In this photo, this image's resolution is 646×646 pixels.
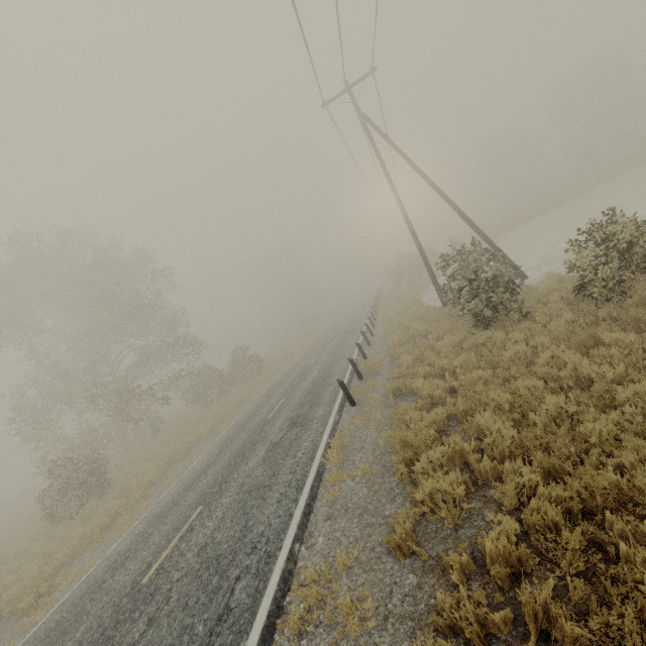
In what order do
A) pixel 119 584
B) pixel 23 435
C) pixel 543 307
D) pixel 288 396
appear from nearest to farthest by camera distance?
pixel 119 584, pixel 543 307, pixel 288 396, pixel 23 435

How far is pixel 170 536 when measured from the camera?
26.9ft

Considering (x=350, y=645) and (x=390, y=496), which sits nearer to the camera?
(x=350, y=645)

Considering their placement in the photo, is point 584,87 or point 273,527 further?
point 584,87

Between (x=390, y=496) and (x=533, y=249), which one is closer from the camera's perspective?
(x=390, y=496)

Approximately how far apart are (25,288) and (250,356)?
1723cm

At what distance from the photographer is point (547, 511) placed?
12.6ft

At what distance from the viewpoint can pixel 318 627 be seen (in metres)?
4.18

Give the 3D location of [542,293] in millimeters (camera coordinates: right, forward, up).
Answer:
(7413, 10906, 1005)

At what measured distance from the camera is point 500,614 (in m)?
3.08

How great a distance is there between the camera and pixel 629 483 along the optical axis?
3564 mm

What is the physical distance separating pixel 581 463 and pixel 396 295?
27.7 meters

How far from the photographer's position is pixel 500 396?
20.4 feet

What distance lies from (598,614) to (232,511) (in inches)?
275

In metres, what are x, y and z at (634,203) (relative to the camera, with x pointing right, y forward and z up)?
(18.86, 19.56, 7.24)

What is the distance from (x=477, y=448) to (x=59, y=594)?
12094 mm

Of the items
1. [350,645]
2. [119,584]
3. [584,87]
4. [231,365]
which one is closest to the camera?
[350,645]

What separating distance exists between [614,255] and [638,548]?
23.3 ft

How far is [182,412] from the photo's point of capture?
33469 millimetres

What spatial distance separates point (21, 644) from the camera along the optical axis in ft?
23.9

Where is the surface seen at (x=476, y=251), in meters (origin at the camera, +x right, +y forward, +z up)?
(5.89, 12.35, 2.72)
